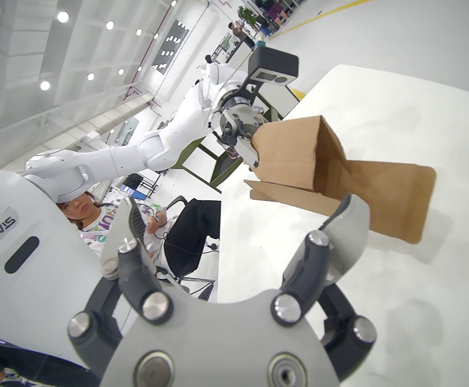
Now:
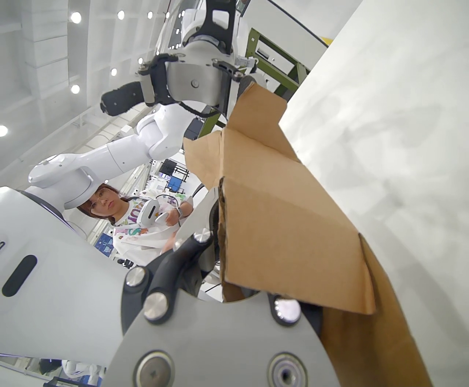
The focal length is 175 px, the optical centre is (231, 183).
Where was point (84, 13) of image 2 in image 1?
[72, 14]
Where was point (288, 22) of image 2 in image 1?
hidden
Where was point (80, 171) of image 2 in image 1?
[78, 169]
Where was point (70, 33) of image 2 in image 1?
[52, 31]
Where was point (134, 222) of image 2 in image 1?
[105, 228]
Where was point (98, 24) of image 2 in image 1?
[84, 29]
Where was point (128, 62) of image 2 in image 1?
[107, 70]
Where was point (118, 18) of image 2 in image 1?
[106, 27]
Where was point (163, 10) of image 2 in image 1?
[152, 31]
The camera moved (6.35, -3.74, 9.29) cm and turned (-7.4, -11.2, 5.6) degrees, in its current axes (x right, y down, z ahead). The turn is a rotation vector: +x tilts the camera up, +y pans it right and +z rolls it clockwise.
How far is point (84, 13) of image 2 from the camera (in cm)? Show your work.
In image 1: (72, 14)
Lens distortion: too large to triangulate
Depth ≈ 318.5 cm
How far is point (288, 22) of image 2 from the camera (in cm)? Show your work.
In image 1: hidden, so can't triangulate
Depth ≈ 106.6 cm
